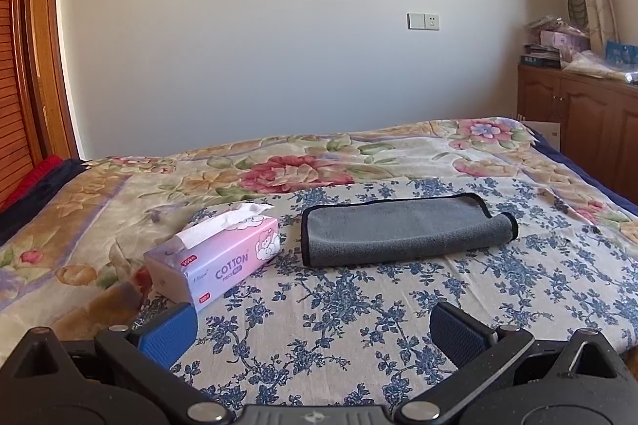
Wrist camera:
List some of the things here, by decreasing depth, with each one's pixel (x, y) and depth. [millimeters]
white wall socket: [431, 20]; 1563 mm
wooden door: [538, 89]; 1529 mm
wooden door: [587, 126]; 1220 mm
red cloth: [29, 180]; 708 mm
gray cloth: [390, 230]; 502 mm

